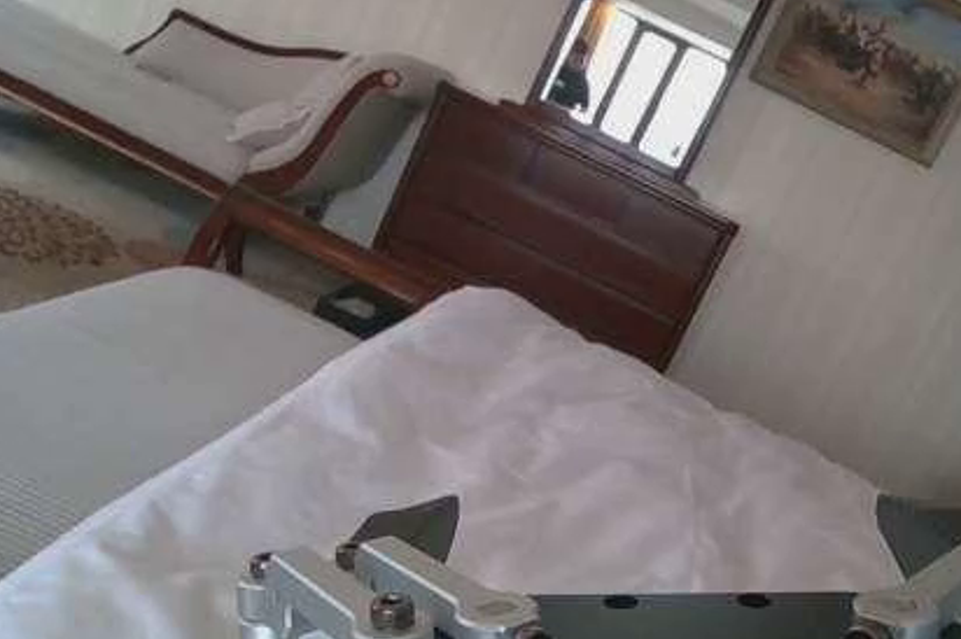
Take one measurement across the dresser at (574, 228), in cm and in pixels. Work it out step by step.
True span ≈ 115.5 cm
Edge pixels: (412, 159), (708, 286)
Span in pixels = √((708 − 412)² + (286 − 159)²) = 322 px
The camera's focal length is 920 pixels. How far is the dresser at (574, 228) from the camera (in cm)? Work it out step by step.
Depth = focal length × true span / span in pixels = 920 × 115.5 / 322 = 330.0 cm
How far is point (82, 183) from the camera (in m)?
3.147
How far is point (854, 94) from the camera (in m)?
3.605
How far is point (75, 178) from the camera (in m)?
3.135
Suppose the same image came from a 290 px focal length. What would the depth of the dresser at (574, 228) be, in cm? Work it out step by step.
Depth = focal length × true span / span in pixels = 290 × 115.5 / 322 = 104.0 cm
